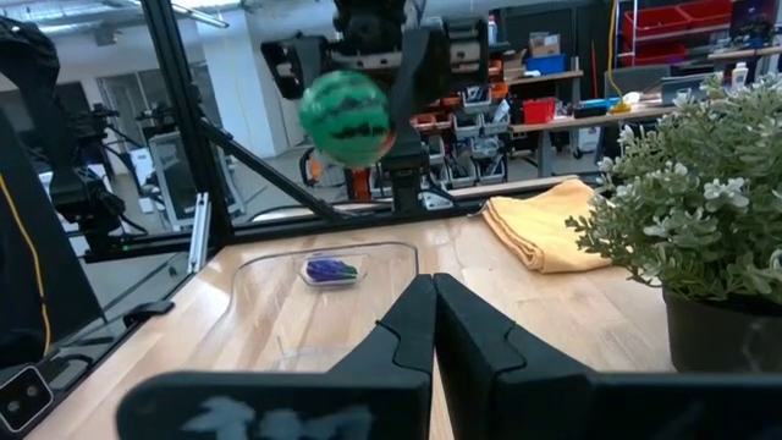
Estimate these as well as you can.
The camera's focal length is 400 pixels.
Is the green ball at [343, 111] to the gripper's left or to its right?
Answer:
left
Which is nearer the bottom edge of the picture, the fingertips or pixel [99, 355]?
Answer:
pixel [99, 355]
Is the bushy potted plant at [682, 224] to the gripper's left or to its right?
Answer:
right
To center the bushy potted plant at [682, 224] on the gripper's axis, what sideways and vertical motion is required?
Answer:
right: 15.8 cm and down: 2.7 cm
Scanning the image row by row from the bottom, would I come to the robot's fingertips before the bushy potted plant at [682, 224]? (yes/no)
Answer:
yes
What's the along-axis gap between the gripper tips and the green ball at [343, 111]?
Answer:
about 15.1 cm
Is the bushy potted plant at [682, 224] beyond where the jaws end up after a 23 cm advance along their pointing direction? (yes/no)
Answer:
no
